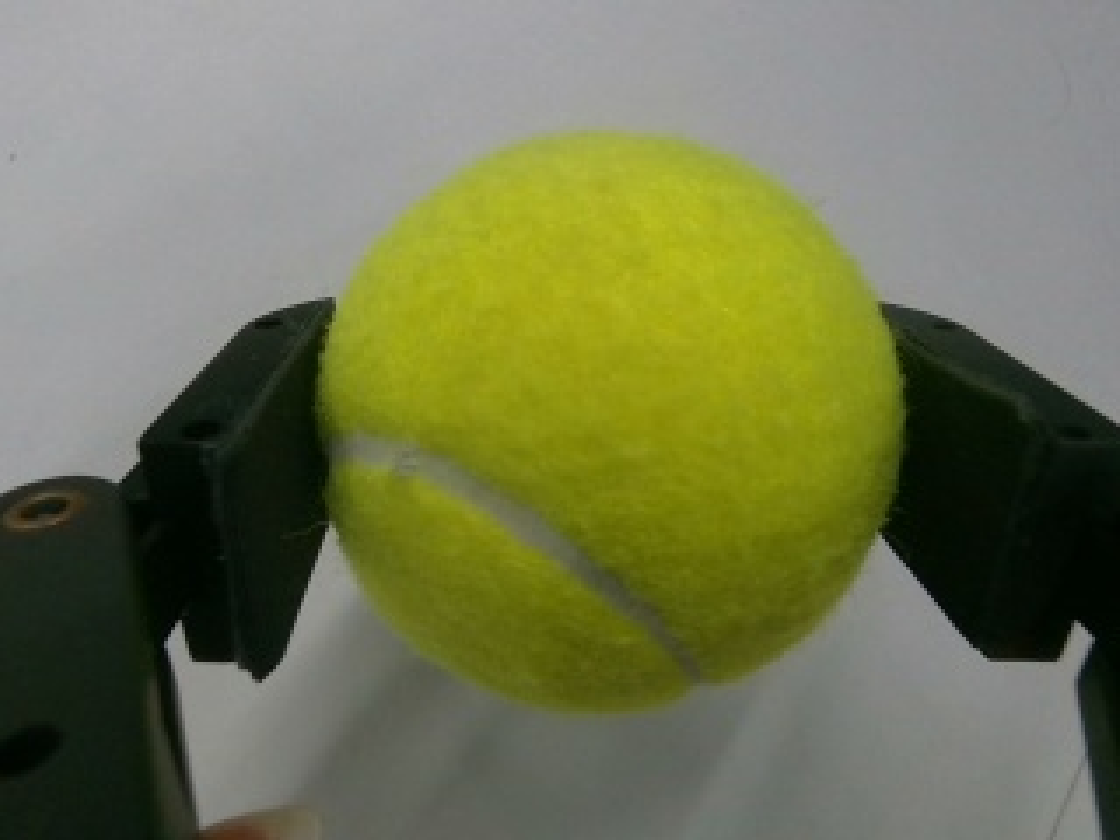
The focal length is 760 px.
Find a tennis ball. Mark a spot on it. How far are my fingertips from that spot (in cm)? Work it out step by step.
Where the fingertips would meet: pixel (579, 387), depth ≈ 10.8 cm
Tennis ball: pixel (610, 379), depth ≈ 7.2 cm
Ahead = object depth - fingertip depth = 7.2 - 10.8 = -3.6 cm
Right of the fingertips ≈ 0.1 cm
Down from the fingertips ≈ 0.1 cm
Straight-line distance = √(ahead² + right² + down²) = √((-3.6)² + 0.1² + 0.1²) = 3.6 cm
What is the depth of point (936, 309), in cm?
18.0
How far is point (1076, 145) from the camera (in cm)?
20.8
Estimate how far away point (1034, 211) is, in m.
0.197
